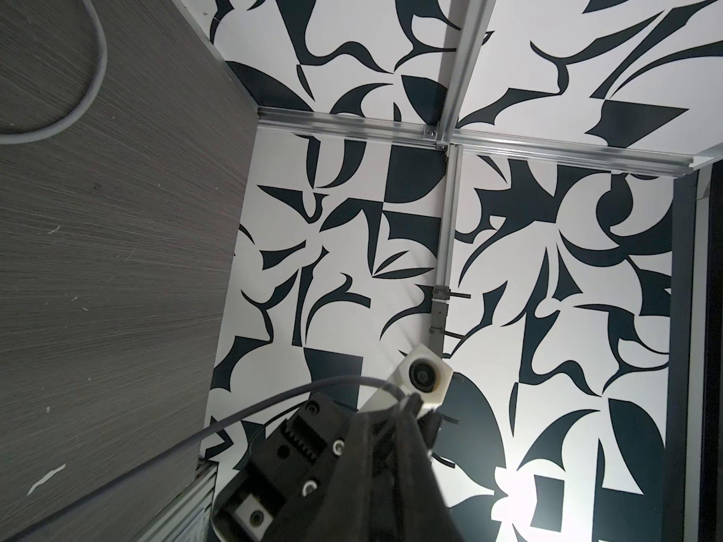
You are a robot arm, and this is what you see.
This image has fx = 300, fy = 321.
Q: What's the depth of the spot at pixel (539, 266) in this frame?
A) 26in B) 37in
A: A
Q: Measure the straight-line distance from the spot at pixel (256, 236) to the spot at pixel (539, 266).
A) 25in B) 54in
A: A
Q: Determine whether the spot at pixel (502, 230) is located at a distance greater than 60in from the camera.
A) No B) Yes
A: A
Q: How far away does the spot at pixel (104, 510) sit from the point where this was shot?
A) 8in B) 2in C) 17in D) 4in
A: C
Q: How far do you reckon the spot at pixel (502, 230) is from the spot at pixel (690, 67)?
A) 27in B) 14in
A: B
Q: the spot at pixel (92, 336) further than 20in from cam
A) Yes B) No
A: B
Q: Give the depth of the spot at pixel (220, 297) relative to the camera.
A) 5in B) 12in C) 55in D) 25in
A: D
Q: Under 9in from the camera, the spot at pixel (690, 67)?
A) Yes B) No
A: B
